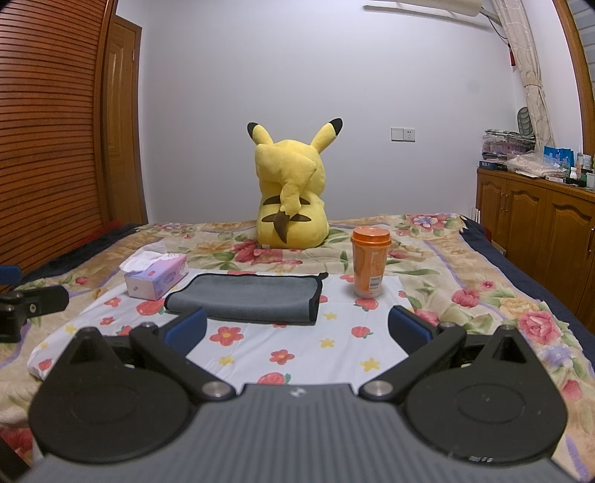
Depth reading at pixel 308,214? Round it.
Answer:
Roughly 3 feet
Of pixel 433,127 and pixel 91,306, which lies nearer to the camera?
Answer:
Pixel 91,306
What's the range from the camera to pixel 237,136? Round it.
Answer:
Roughly 6 feet
